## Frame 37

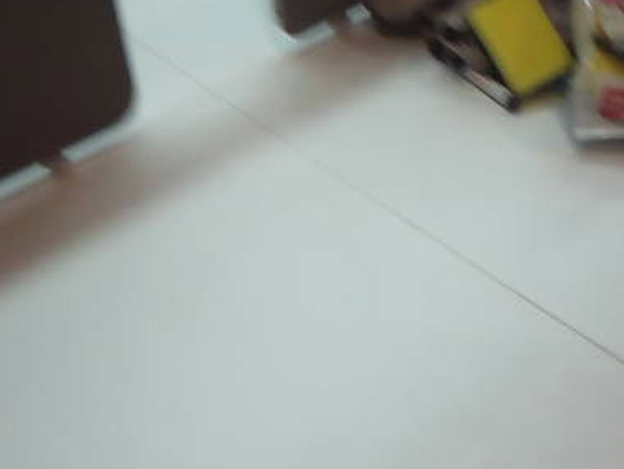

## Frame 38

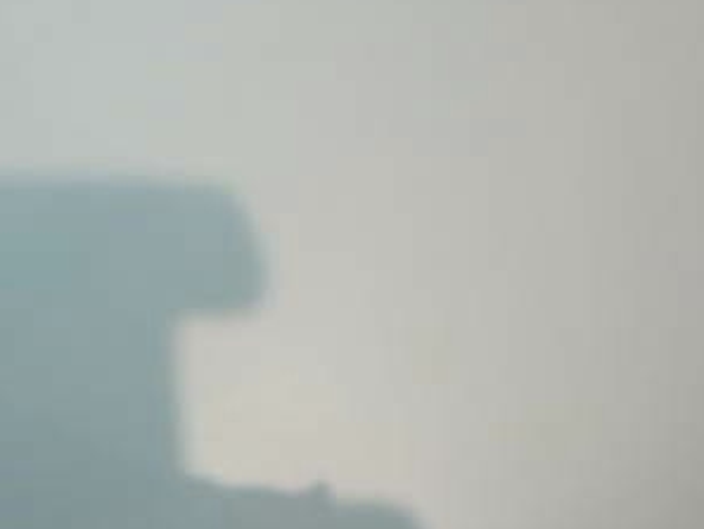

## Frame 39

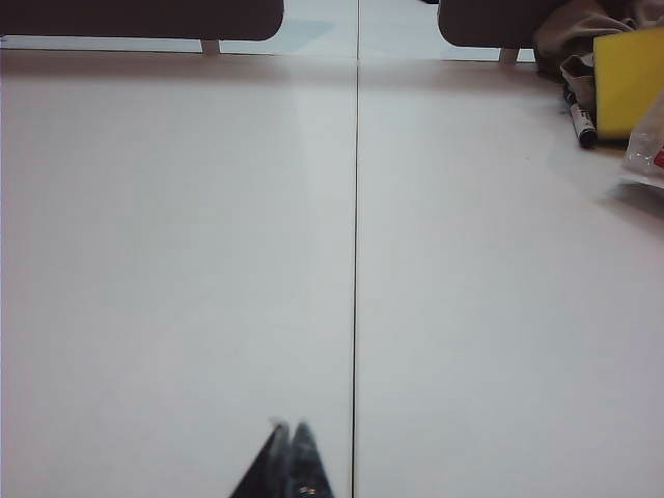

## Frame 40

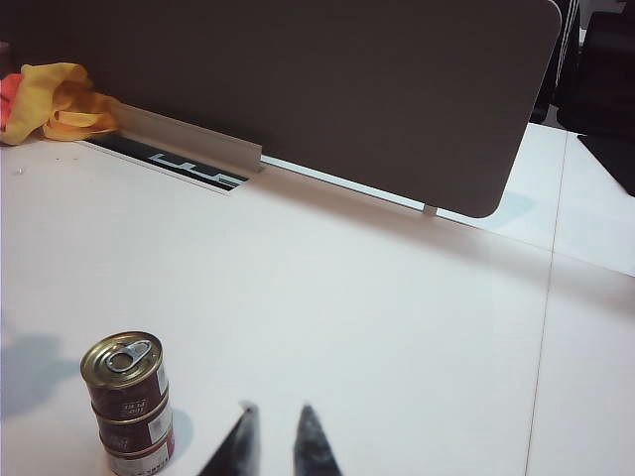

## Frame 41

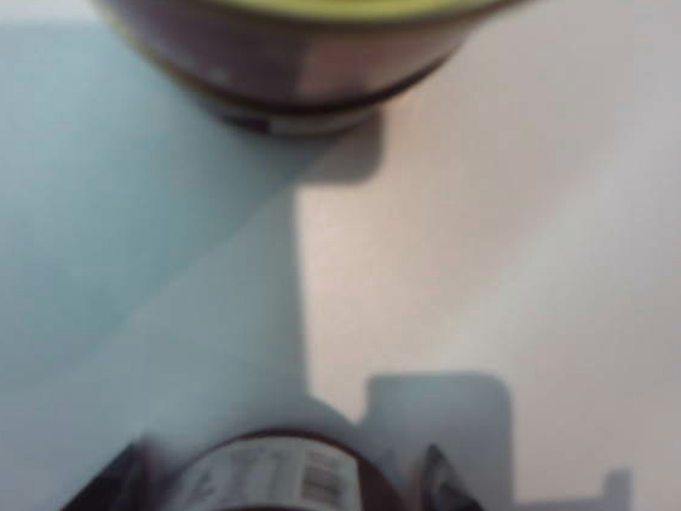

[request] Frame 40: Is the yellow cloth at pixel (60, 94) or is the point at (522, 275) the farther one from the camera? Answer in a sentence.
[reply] Of the yellow cloth at pixel (60, 94) and the point at (522, 275), the one with the larger depth is the yellow cloth at pixel (60, 94).
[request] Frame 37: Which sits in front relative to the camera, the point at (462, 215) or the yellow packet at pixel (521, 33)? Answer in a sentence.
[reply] Between the point at (462, 215) and the yellow packet at pixel (521, 33), the one closer to the camera is the point at (462, 215).
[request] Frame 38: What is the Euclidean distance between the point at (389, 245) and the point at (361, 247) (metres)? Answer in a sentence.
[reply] The vector from the point at (389, 245) to the point at (361, 247) has a length of 0.006 meters.
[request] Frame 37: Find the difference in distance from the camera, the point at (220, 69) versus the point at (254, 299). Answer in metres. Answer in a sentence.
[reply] Measured from the camera, the point at (220, 69) sits behind the point at (254, 299) by 0.262 meters.
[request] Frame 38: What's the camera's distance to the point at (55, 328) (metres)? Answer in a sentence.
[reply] Relative to the camera, the point at (55, 328) sits at a depth of 0.200 meters.
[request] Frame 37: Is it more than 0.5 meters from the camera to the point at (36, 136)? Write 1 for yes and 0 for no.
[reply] 1
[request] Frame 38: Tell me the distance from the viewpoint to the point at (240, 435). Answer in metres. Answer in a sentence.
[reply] From the lens, the point at (240, 435) is about 0.202 meters away.
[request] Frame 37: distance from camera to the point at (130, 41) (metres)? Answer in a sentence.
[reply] The point at (130, 41) has a depth from the camera of 0.935 meters.
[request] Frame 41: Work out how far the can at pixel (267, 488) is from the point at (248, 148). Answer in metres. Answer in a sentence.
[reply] The vector from the can at pixel (267, 488) to the point at (248, 148) has a length of 0.056 meters.
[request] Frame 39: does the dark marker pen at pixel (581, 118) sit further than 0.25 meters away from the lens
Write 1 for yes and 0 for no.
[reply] 1
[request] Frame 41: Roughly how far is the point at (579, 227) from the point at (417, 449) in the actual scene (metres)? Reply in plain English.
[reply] Straight-line distance, the point at (579, 227) to the point at (417, 449): 0.054 meters.
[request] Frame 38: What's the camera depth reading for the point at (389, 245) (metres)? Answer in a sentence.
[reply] The point at (389, 245) appears at a camera distance of 0.213 meters.
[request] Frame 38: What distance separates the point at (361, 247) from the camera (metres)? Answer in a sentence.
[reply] Looking through the camera, the point at (361, 247) is about 0.212 meters away.
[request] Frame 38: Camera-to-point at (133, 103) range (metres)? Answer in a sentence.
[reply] As far as I can tell, the point at (133, 103) is 0.211 meters from the camera.
